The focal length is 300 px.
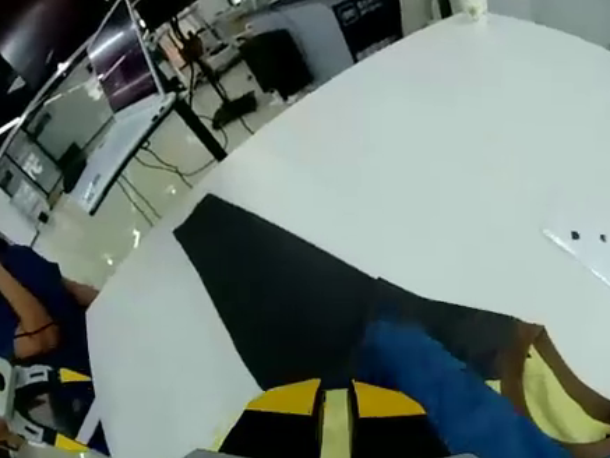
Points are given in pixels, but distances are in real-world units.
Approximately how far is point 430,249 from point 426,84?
33.2 centimetres

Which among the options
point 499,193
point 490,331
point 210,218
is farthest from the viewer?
point 210,218

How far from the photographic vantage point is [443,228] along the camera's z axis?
0.286 m

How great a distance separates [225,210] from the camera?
1.653 ft

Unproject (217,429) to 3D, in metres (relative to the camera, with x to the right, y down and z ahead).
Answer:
(-0.107, 0.230, 0.277)

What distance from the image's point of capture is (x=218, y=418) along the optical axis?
0.285 meters

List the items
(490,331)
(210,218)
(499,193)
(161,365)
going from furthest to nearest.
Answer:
1. (210,218)
2. (161,365)
3. (499,193)
4. (490,331)

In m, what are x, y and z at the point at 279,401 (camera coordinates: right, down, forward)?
(-0.010, 0.060, 0.091)

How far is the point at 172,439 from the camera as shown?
0.295 m

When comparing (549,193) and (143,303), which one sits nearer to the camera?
(549,193)

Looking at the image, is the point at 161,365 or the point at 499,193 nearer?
the point at 499,193

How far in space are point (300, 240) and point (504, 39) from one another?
0.606 meters

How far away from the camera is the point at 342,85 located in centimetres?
57.0

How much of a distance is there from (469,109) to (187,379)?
0.552m

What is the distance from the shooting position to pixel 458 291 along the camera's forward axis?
242mm

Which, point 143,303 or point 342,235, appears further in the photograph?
point 143,303

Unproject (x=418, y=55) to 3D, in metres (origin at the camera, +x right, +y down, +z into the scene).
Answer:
(0.233, -0.376, 0.520)

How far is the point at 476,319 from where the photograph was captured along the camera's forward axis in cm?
21.6

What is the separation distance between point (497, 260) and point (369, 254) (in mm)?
136

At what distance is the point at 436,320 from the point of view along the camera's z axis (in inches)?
9.27

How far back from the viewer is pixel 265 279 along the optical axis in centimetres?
36.3

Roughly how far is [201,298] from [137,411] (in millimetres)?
227

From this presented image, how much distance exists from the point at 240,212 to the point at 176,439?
0.357 m
